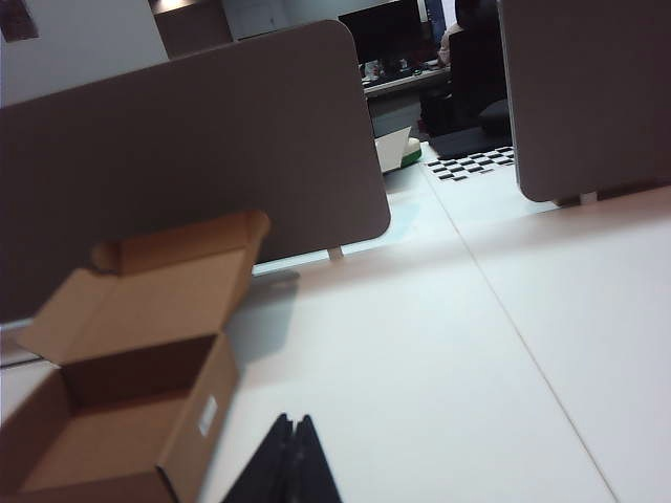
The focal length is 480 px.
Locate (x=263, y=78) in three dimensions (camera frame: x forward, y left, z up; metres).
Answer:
(0.660, 0.107, 0.238)

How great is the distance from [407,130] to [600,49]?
0.603 meters

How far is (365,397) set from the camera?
46.3 centimetres

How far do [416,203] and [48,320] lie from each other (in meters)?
0.637

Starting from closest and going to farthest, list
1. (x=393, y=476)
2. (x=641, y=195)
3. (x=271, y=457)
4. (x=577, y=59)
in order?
(x=271, y=457) → (x=393, y=476) → (x=577, y=59) → (x=641, y=195)

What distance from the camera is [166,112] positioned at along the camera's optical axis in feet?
2.235

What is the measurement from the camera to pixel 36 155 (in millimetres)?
708

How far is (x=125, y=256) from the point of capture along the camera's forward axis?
71.1cm

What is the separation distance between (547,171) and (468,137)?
22.43 inches

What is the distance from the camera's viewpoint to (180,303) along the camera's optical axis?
0.599 meters

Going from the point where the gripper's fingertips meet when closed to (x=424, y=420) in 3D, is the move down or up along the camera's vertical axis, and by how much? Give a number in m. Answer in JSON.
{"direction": "down", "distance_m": 0.112}

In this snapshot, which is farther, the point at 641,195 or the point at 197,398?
the point at 641,195

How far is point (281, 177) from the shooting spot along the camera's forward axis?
0.721m

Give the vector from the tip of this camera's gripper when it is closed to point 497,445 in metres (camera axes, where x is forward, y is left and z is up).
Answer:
(0.281, -0.131, -0.117)

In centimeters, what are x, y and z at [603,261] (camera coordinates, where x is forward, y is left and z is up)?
(58.1, -31.8, -1.4)

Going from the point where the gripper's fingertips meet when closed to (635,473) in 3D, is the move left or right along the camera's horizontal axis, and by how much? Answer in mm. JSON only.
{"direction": "right", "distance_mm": 211}

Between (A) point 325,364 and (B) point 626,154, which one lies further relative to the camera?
(B) point 626,154

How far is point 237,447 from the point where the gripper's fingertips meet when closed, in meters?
0.387

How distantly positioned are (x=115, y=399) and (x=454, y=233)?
1.728 feet

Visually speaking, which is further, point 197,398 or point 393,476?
point 197,398

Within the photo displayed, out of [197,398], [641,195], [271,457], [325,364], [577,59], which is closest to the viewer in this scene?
[271,457]

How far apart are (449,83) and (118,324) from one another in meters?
3.262

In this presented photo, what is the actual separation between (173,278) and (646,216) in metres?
0.656

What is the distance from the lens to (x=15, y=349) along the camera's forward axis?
2.490ft

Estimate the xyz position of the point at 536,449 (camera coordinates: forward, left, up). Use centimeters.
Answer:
(36.5, -14.8, -15.2)

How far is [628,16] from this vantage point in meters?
0.624

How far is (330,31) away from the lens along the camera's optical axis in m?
0.636
